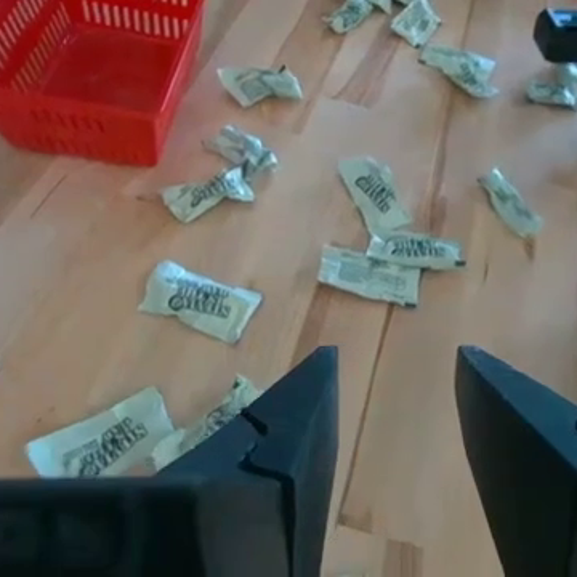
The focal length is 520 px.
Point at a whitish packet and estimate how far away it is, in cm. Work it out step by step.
Position in the image: (213, 306)
Edge pixels: (148, 283), (249, 320)
Apparent size = √((249 - 148)² + (320 - 283)²) = 108 px
True size ≈ 5.9 cm
Depth = focal length · true size / apparent size = 520 · 5.9 / 108 = 28.4 cm
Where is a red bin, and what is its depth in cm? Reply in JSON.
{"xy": [68, 69], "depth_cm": 35.5}
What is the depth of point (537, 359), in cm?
30.7
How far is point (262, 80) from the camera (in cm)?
37.3
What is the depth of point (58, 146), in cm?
31.1
